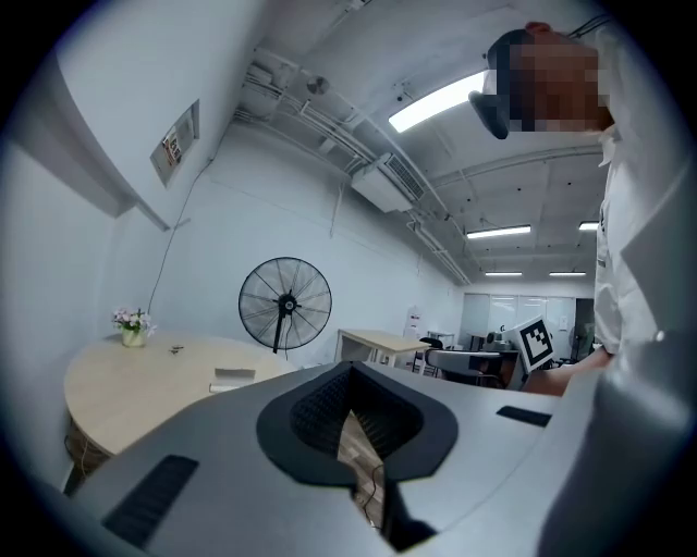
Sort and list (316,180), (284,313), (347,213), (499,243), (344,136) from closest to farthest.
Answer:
(284,313), (344,136), (316,180), (347,213), (499,243)

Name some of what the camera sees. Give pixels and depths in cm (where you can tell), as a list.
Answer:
- small flower vase (131,323)
- pedestal fan (286,305): 135.9 cm

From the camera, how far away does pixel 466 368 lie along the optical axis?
0.594 ft

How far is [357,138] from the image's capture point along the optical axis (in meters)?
2.016

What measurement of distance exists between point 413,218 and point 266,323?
9.640ft

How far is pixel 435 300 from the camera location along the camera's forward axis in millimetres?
4785

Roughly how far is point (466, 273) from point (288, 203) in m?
6.693

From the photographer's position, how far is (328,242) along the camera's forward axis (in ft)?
7.770

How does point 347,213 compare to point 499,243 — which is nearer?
point 347,213

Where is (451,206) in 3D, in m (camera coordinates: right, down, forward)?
(2.419, -1.762, 3.360)

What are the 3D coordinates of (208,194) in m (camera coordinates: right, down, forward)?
(-1.557, -0.950, 1.360)

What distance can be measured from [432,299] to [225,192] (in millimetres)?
5316

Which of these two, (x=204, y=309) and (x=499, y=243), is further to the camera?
(x=499, y=243)

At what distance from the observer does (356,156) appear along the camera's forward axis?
2067 mm

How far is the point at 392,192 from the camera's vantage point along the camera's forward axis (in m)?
2.337

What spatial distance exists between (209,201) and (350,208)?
2012 mm

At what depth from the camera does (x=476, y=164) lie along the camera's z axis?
1.925 meters

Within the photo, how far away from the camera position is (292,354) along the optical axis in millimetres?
1993
